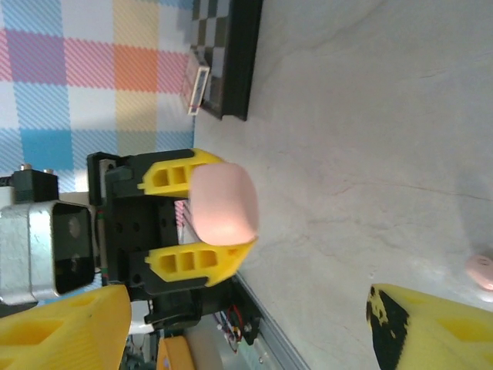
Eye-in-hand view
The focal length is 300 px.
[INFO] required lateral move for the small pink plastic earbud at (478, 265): right
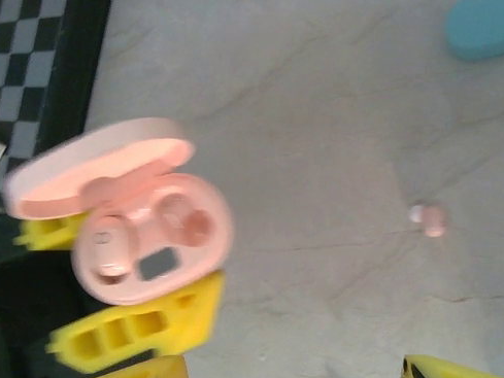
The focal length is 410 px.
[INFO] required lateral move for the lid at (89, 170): left
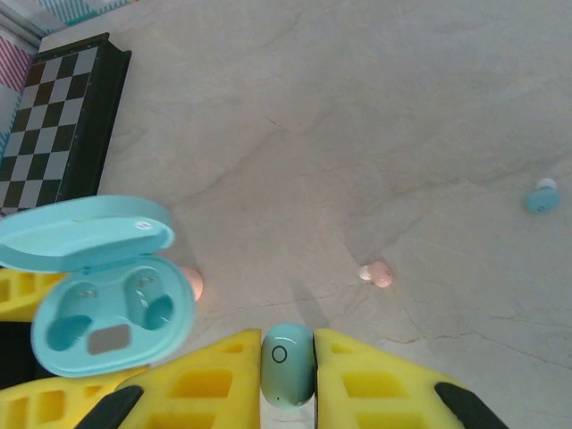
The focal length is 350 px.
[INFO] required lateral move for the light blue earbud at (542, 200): right
